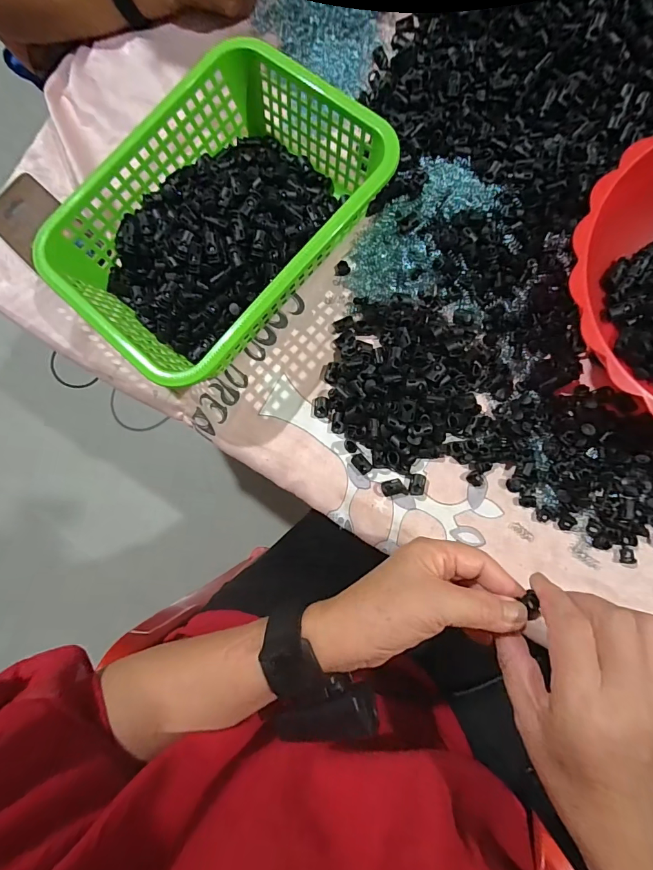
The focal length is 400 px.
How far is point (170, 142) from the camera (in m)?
0.349
